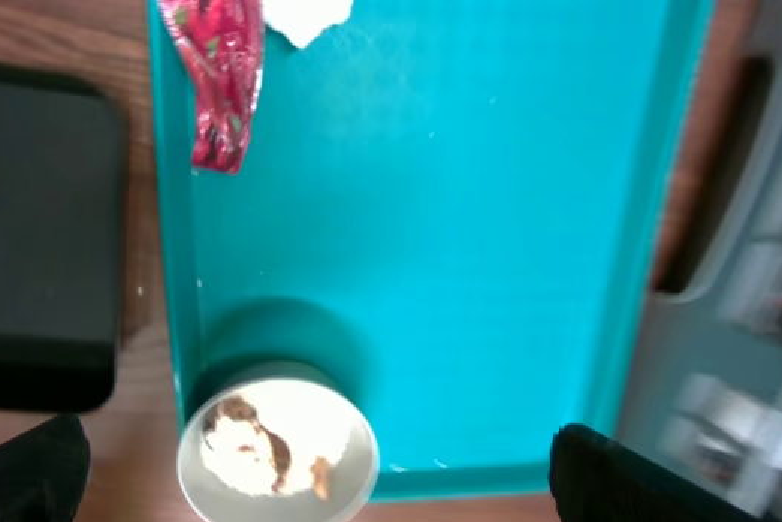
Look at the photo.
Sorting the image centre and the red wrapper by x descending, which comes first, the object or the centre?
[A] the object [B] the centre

[B]

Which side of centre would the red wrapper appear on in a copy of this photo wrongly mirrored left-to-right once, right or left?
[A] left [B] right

[B]

